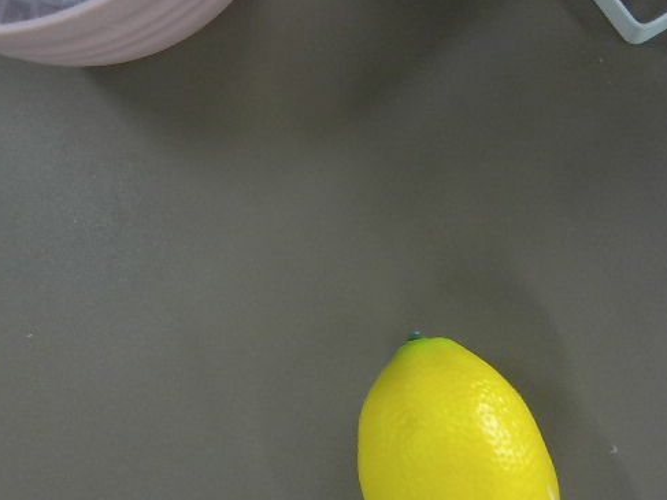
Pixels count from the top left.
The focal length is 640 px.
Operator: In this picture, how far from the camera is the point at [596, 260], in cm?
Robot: That's 26 cm.
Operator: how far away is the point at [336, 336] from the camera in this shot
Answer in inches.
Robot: It's roughly 11 in from the lens.
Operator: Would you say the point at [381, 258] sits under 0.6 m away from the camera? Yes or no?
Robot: yes
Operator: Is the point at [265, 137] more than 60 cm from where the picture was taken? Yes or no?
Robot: no
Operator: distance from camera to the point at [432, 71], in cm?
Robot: I'd estimate 29 cm.
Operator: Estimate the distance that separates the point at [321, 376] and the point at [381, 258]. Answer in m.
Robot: I get 0.06 m.
